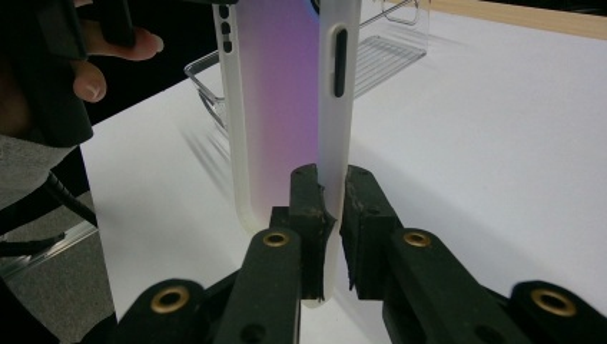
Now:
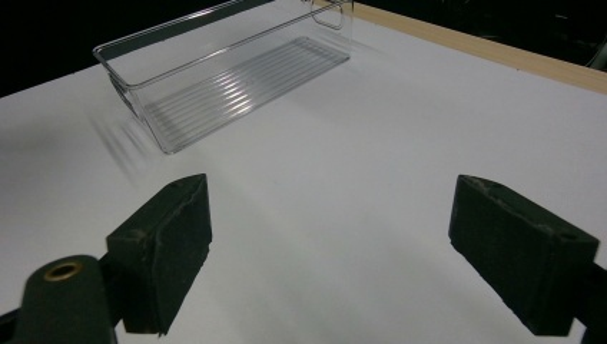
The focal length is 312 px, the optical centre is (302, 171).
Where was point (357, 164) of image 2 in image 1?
[441, 165]
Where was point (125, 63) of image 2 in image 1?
[210, 76]
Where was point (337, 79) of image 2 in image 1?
[413, 77]
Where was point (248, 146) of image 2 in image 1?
hidden
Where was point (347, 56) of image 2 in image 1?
[423, 52]
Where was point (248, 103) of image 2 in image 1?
hidden
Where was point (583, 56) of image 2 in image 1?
out of view
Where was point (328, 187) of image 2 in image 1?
[411, 190]
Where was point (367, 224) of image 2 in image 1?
[457, 230]
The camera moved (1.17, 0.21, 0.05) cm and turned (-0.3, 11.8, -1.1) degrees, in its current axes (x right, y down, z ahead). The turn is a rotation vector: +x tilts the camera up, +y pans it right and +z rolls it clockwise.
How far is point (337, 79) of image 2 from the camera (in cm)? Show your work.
Match in image 1: (413, 77)
Lens distortion: small
Without the rotation = (413, 77) rotated by (0.3, -11.8, 1.1) degrees = (346, 81)
Disparity in x = 346 - 337 = 9 px, too small to triangulate
Estimated depth: about 35.6 cm
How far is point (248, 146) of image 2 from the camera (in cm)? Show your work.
Match in image 1: hidden, so can't triangulate
Estimated depth: about 28.6 cm
